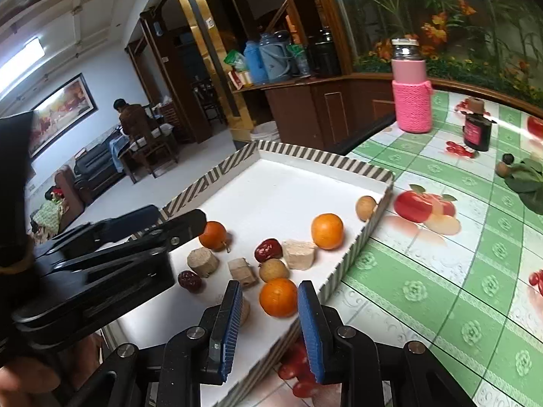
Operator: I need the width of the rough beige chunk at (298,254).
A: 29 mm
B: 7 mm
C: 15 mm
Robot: A
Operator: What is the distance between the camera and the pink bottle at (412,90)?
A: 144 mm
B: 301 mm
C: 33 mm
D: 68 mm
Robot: B
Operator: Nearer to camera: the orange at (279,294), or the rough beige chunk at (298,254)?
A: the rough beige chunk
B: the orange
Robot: B
